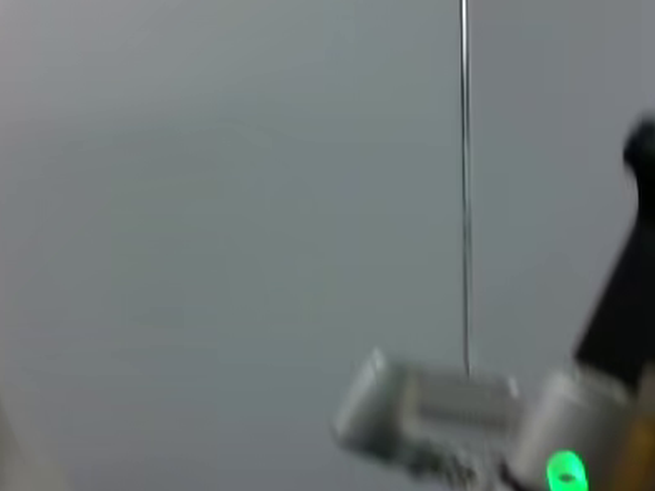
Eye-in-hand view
Q: What is the distance between the camera and the surface at (524, 247)? A rough figure will do. Don't use digits.
A: seventy-eight centimetres
Q: Estimate how far from the lens the surface at (138, 447) is. A rough figure will do. Don't use digits.
A: seventy-one centimetres
Q: I'm wondering how far the surface at (451, 324) is from the surface at (496, 189). A rough figure will do. Don't use digits.
A: eleven centimetres
